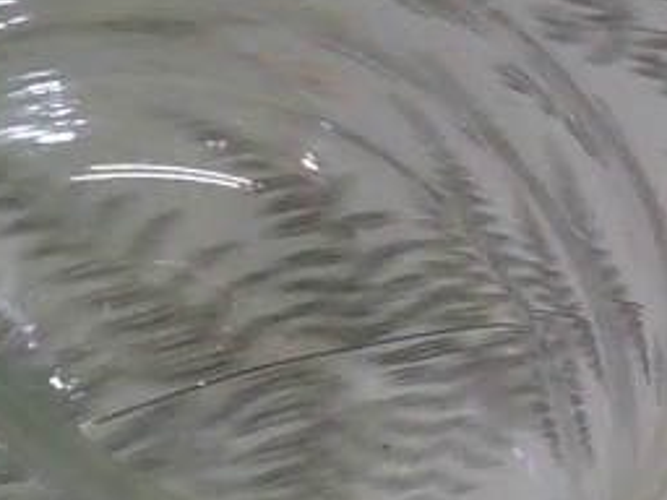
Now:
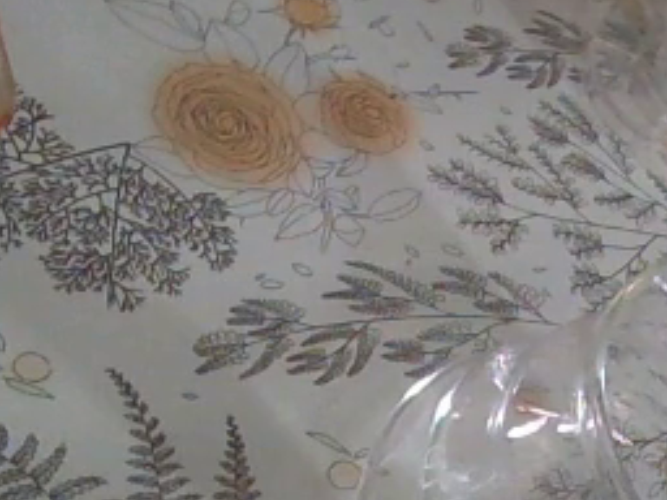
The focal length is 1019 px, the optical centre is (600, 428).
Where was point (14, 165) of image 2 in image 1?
out of view
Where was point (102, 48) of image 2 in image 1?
out of view
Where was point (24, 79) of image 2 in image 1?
out of view
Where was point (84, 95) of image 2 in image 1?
out of view
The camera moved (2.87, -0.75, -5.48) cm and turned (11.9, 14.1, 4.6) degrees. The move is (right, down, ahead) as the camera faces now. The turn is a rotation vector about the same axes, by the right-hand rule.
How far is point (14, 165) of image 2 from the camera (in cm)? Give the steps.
In image 1: out of view, so can't triangulate
Depth ≈ 23.8 cm
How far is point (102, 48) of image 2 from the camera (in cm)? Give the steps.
In image 1: out of view, so can't triangulate
Depth ≈ 26.3 cm
